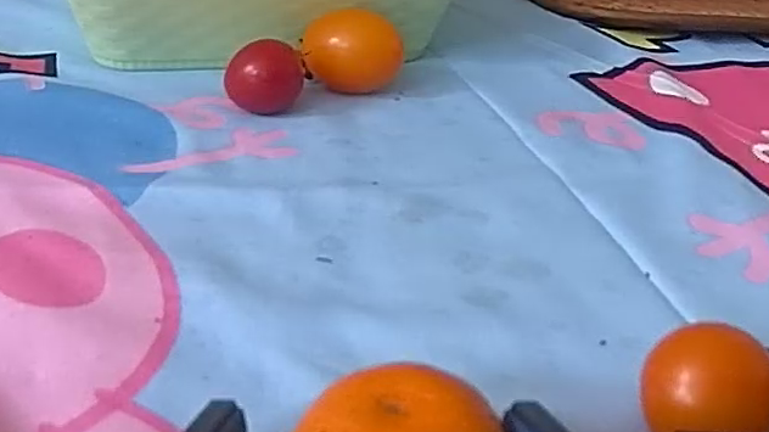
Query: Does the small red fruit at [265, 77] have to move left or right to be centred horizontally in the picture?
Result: Right.
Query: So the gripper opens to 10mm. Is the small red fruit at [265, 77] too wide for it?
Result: Yes.
